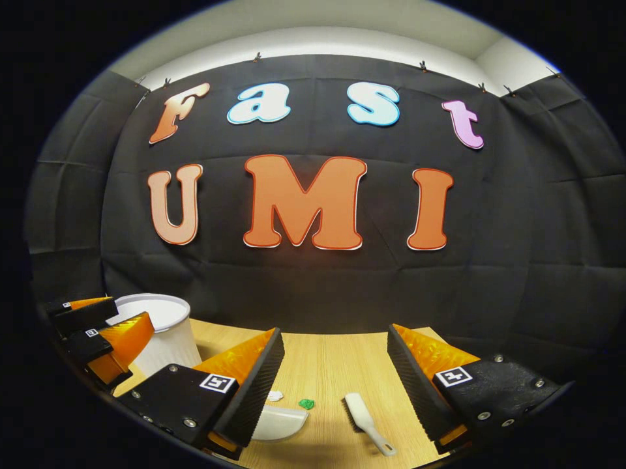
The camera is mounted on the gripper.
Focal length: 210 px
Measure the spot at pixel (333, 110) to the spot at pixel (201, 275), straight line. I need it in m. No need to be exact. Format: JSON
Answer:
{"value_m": 0.72}
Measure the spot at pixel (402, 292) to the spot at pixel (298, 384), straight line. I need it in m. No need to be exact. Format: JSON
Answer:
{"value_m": 0.45}
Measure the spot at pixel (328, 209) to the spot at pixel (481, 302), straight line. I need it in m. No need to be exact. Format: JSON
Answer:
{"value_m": 0.73}
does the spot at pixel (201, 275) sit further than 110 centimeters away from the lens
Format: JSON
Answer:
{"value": false}
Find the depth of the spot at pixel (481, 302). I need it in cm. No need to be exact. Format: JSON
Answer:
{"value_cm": 59}
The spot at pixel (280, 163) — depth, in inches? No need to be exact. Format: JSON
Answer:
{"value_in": 21}
